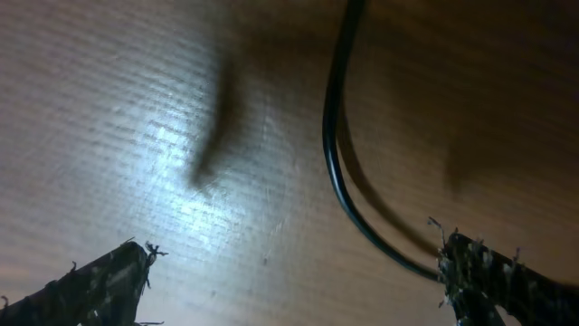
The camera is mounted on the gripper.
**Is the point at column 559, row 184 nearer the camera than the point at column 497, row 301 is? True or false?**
false

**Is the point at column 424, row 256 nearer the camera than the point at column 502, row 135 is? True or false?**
false

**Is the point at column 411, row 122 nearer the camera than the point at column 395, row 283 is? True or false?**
true

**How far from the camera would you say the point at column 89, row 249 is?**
5.3 inches

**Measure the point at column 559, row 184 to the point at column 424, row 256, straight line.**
2.4 inches

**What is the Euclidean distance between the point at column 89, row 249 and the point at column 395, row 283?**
5.7 inches

